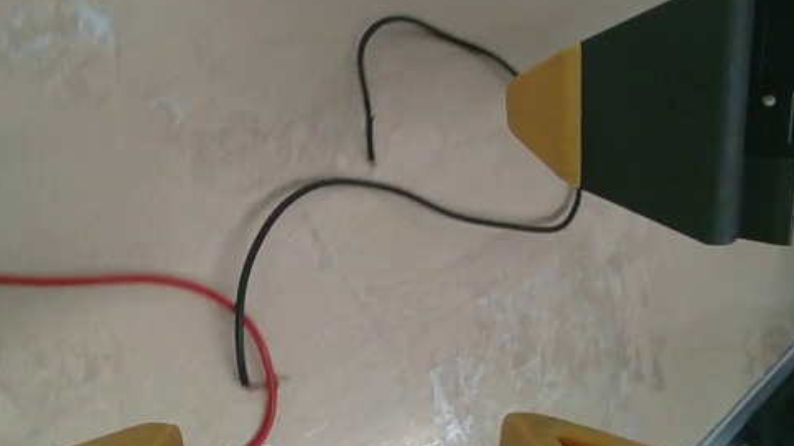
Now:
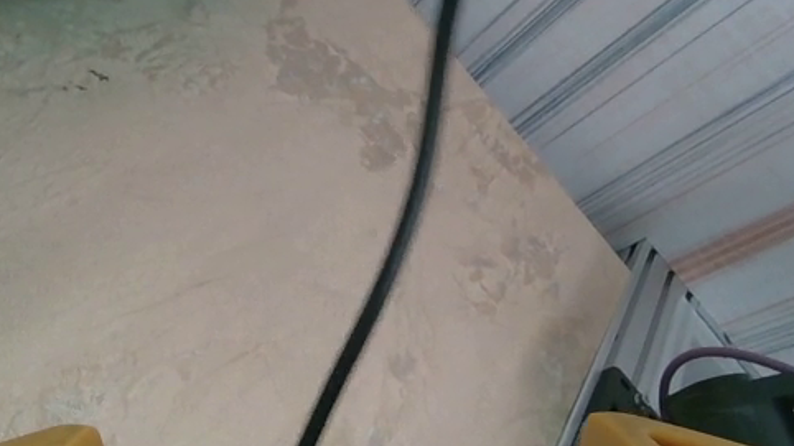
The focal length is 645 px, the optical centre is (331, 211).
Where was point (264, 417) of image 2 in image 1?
[511, 199]
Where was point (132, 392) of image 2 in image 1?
[394, 134]
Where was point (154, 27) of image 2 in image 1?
out of view
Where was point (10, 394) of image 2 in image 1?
[287, 100]
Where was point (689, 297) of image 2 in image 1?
out of view
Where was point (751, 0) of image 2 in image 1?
out of view
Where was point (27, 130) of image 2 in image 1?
out of view
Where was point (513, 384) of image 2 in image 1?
[772, 255]
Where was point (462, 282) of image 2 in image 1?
hidden
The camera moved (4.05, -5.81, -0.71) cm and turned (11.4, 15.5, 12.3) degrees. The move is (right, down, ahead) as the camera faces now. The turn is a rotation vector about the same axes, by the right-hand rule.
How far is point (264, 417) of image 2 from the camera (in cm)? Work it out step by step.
In image 1: (511, 199)
Lens distortion: small
With the camera's turn undone = (511, 199) rotated by (-11.4, -15.5, -12.3) degrees = (341, 308)
Disparity in y = 308 − 417 = -109 px
Pixels from centre = 308 − 211 = 97 px
Depth = (focal length × move down − pixels from centre × move ahead) / disparity = (645 × (-5.81) − 97 × (-0.71)) / (-109) = (-3747.45 − (-68.87)) / (-109) = -3678.58 / (-109) = 33.7 cm
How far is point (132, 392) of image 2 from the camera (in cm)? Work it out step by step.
In image 1: (394, 134)
Lens distortion: small
With the camera's turn undone = (394, 134) rotated by (-11.4, -15.5, -12.3) degrees = (215, 270)
Disparity in y = 270 − 392 = -122 px
Pixels from centre = 270 − 211 = 59 px
Depth = (focal length × move down − pixels from centre × move ahead) / disparity = (645 × (-5.81) − 59 × (-0.71)) / (-122) = (-3747.45 − (-41.89)) / (-122) = -3705.56 / (-122) = 30.4 cm
